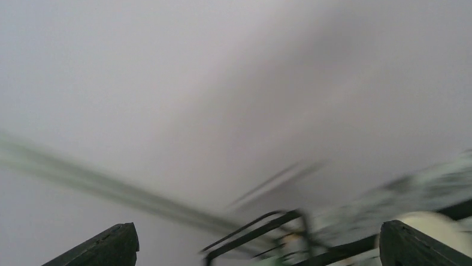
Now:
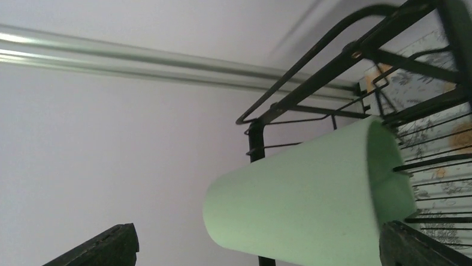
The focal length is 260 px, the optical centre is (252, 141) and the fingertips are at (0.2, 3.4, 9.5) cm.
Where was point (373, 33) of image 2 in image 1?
[279, 218]
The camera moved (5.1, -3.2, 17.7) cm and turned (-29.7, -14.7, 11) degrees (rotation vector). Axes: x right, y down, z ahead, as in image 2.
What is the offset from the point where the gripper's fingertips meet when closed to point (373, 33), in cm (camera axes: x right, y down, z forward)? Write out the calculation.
Same point in image 1: (279, 218)
Lens distortion: small
With the camera's turn undone = (279, 218) rotated by (29.7, 14.7, -11) degrees = (352, 67)
Shift in y = 67 - 33 = 34 px
Pixels from centre = 67 - 141 = -74 px
Depth = (focal length * move down - pixels from centre * move ahead) / shift = (260 * (-3.2) - (-74) * 17.7) / 34 = (-832 - (-1309.8)) / 34 = 477.8 / 34 = 14.1 cm
Right of the camera = (x - centre x) * depth / focal length = (373 - 252) * 14.1 / 260 = 6.6 cm
Down from the camera = (y - centre y) * depth / focal length = (33 - 141) * 14.1 / 260 = -5.9 cm
From the fingertips = (right, down, depth) - fingertips = (6.6, -5.9, 14.1) - (0.2, 3.4, 9.5) = (6.4, -9.3, 4.6) cm
Would the fingertips close on that exact spot? no
